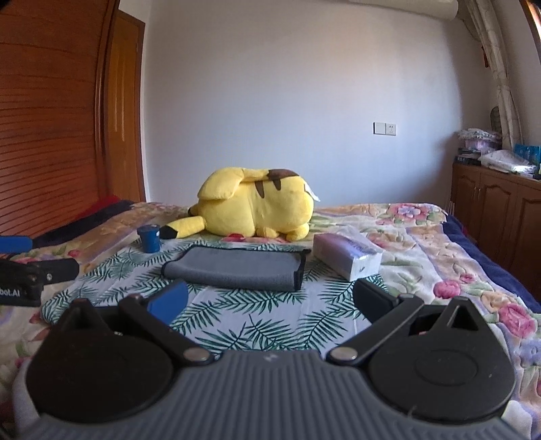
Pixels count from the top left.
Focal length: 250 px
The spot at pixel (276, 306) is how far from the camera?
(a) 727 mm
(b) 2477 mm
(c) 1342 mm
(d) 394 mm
d

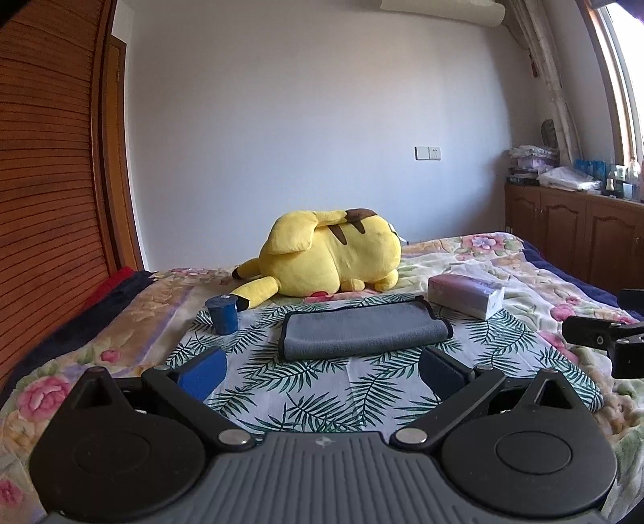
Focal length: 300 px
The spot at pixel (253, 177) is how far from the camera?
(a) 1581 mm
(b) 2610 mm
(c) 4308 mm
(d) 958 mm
a

